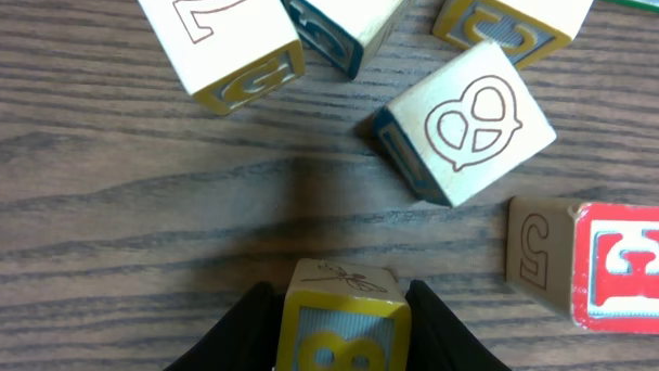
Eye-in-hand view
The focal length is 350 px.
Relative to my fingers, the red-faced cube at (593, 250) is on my right.
